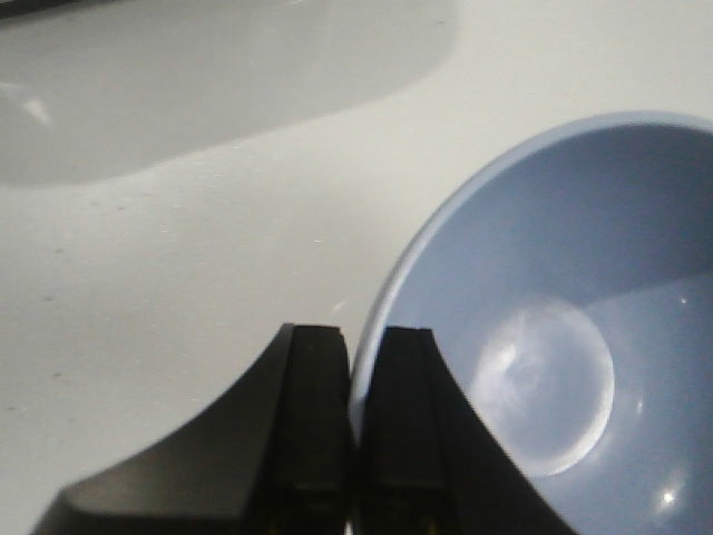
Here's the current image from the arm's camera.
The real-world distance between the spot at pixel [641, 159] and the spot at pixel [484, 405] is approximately 79 millimeters.
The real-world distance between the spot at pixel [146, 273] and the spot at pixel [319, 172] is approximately 101 millimeters.
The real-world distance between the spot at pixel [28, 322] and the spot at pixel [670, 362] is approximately 267 millimeters.
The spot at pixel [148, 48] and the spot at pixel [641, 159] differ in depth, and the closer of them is the spot at pixel [641, 159].
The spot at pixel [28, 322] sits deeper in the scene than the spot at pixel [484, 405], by 101 millimeters.
